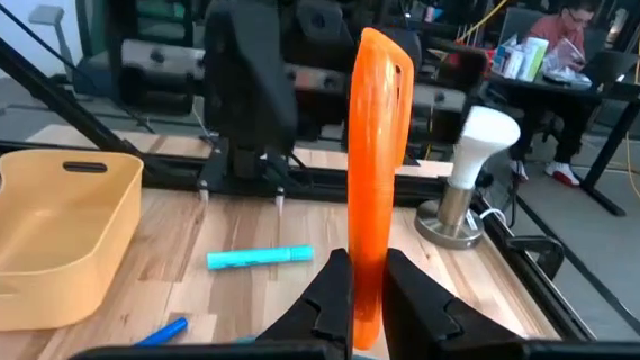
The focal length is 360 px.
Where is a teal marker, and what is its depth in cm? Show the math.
Pixel: (294, 253)
Edge pixels: (207, 261), (313, 253)
Size in pixels = √((313 - 207)² + (261 - 253)²) = 106 px
Actual size ≈ 12.1 cm
Depth = focal length × actual size / size in pixels = 360 × 12.1 / 106 = 41.1 cm
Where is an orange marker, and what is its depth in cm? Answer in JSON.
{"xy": [380, 90], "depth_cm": 8.4}
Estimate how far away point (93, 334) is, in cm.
31.9
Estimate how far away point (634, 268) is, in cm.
210.7
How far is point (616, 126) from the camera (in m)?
2.734
